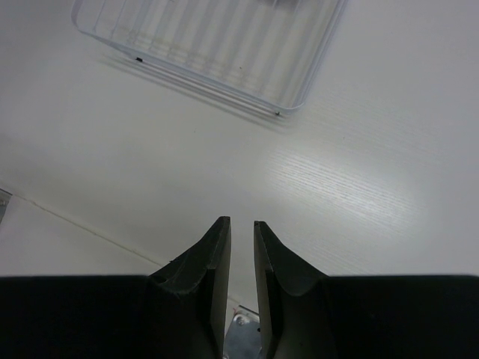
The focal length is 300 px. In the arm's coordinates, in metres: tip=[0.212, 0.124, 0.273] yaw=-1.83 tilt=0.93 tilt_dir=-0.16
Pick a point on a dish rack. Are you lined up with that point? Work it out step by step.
Dish rack: pixel (248, 51)
Spot straight below the gripper: (267, 209)
Error right in the image ≈ -0.024 m
Error up in the image ≈ 0.237 m
Image right, in the arm's axes = (cos(yaw), sin(yaw)) = (cos(-1.83), sin(-1.83)) = (-0.256, -0.967)
Image up, in the arm's axes = (-sin(yaw), cos(yaw)) = (0.967, -0.256)
Move = error right * image right + error up * image up = -0.024 * (-0.256, -0.967) + 0.237 * (0.967, -0.256) = (0.235, -0.037) m
Target = tip + move = (0.212, 0.124) + (0.235, -0.037) = (0.447, 0.087) m
Distance to move = sqrt(0.235^2 + (-0.037)^2) = 0.238 m
Lined up (within 0.02 m)? 0.238 >= 0.02, so no
